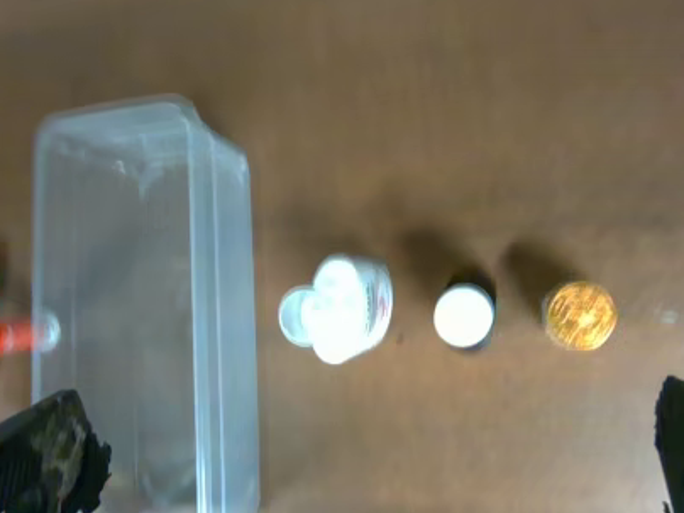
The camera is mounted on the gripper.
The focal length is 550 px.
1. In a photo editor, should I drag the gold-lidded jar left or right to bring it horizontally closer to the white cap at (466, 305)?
Left
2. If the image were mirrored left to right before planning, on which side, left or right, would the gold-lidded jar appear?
Left
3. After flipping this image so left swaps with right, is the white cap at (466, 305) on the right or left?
Left
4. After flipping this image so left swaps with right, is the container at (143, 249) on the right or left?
Right
